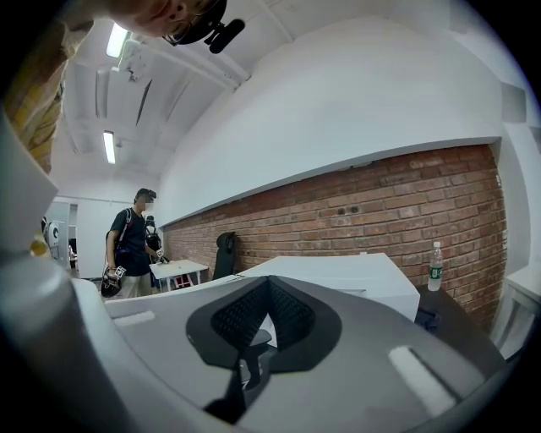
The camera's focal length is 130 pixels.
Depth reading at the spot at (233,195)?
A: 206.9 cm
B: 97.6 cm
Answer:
B: 97.6 cm
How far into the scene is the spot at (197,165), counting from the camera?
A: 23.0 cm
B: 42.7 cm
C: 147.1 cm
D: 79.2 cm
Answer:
C: 147.1 cm
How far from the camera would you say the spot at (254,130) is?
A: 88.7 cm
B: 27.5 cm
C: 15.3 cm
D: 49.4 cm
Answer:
A: 88.7 cm
